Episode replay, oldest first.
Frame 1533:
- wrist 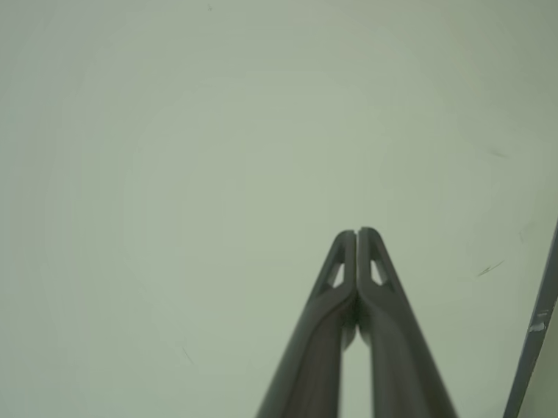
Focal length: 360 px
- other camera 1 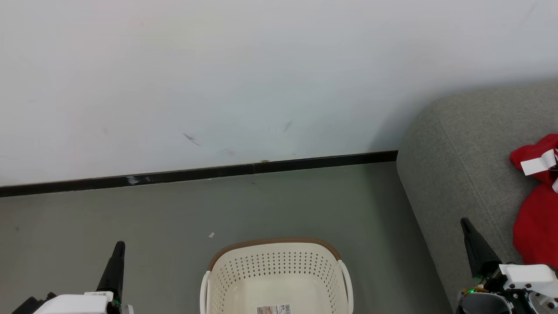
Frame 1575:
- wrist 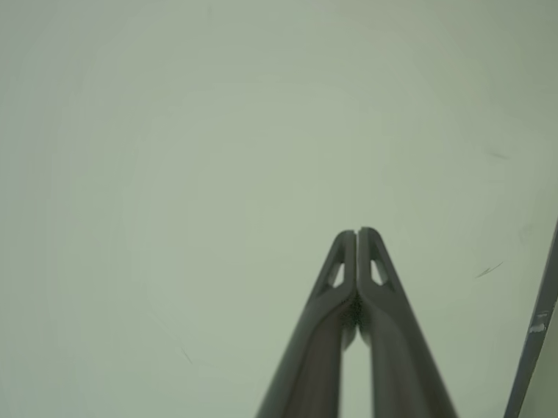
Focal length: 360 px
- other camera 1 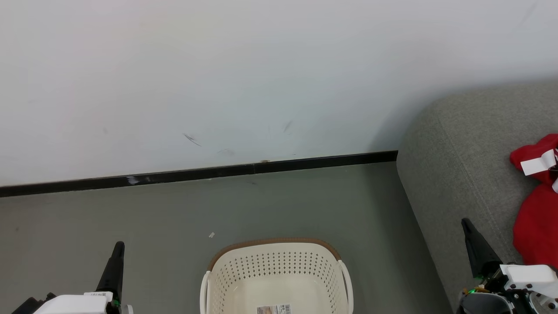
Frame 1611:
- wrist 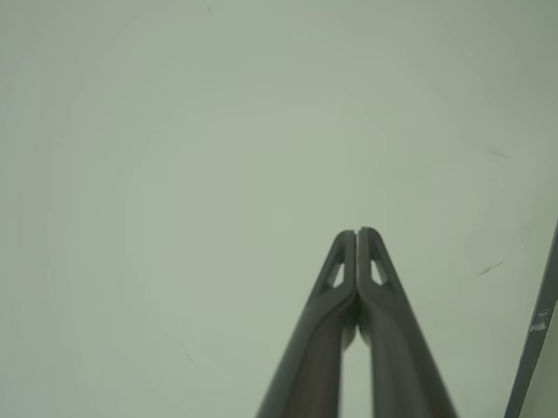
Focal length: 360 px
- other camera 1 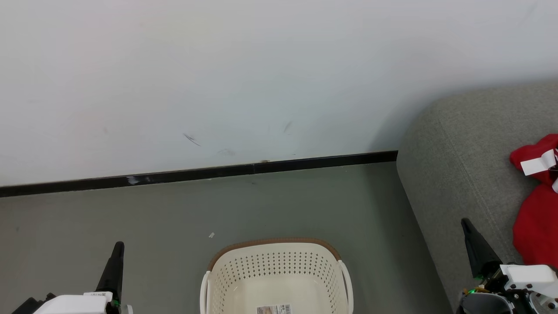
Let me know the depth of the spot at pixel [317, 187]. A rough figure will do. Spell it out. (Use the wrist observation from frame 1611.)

Fifty-eight centimetres

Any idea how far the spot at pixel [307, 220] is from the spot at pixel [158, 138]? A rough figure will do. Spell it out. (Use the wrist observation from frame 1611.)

Twenty-five centimetres

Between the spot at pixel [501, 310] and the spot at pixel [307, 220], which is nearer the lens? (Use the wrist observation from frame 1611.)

The spot at pixel [307, 220]

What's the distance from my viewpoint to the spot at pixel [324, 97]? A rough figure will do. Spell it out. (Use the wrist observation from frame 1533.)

Fifty-one centimetres

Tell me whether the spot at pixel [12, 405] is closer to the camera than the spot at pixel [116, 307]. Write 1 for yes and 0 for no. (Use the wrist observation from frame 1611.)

0

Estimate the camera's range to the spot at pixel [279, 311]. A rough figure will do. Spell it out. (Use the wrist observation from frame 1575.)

Seventy-two centimetres

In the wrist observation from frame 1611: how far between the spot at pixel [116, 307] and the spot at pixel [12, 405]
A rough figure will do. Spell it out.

Thirty-eight centimetres

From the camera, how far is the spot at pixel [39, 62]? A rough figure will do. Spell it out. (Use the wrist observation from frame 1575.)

Forty-nine centimetres

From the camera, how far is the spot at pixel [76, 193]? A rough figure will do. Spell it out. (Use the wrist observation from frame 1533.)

Fifty-eight centimetres

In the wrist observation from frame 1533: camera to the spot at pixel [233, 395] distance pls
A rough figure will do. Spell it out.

Eighty-four centimetres

